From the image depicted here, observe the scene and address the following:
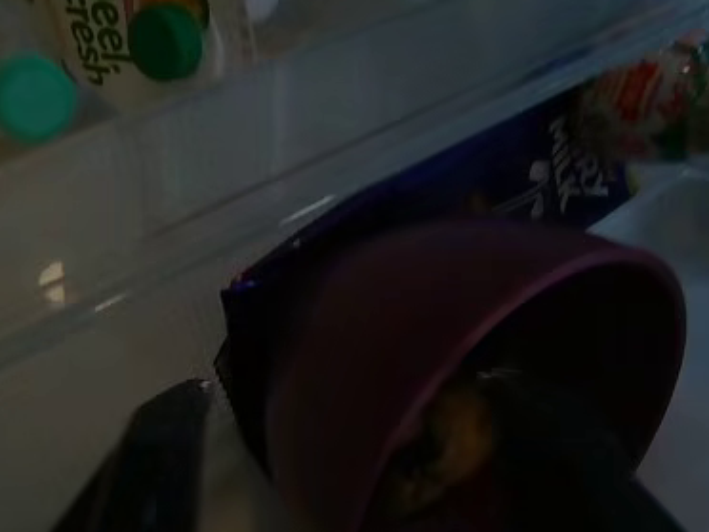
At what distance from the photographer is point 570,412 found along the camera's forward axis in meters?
0.093

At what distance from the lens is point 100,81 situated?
1.062 ft

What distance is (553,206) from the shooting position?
0.271 meters

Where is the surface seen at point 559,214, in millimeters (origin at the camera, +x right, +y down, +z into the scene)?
(70, -18, 274)

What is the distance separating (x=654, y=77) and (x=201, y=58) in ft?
0.527

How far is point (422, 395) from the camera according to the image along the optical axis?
14.0 centimetres

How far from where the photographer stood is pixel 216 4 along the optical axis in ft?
0.946

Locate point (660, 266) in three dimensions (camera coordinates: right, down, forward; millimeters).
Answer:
(65, 0, 171)

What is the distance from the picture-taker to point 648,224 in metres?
0.298

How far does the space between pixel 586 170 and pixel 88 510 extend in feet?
0.755

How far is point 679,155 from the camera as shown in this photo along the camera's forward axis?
23.9 centimetres

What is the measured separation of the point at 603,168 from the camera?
27.6cm

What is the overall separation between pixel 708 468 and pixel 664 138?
95 millimetres

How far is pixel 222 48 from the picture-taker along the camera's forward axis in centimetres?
29.7

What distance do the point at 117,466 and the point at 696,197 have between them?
268 millimetres

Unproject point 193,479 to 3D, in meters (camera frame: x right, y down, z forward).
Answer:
(-0.018, 0.024, 0.086)

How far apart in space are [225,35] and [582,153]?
0.138 metres
